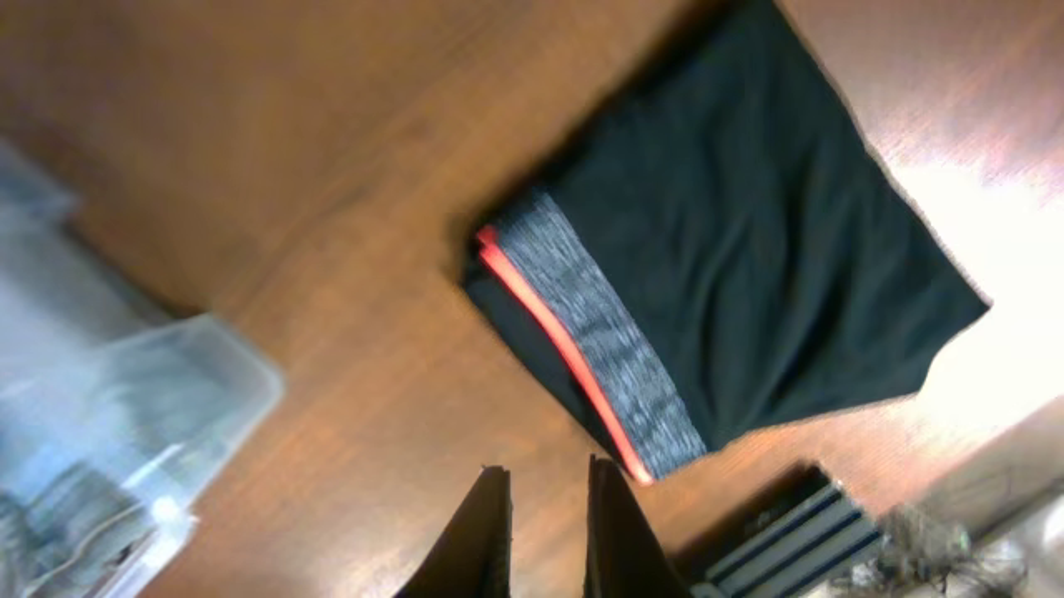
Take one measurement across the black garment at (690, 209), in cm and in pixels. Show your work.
Physical size ≈ 20.9 cm
Edge pixels: (615, 100), (830, 409)
Apparent size = √((830 - 615)² + (409 - 100)²) = 376 px
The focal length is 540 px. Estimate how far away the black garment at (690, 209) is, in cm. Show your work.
Depth = focal length × physical size / apparent size = 540 × 20.9 / 376 = 30.0 cm
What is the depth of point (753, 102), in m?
0.266
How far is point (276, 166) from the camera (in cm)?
31.0
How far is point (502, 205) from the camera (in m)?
0.309
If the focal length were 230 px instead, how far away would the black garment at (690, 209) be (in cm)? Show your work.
Depth = focal length × physical size / apparent size = 230 × 20.9 / 376 = 12.8 cm
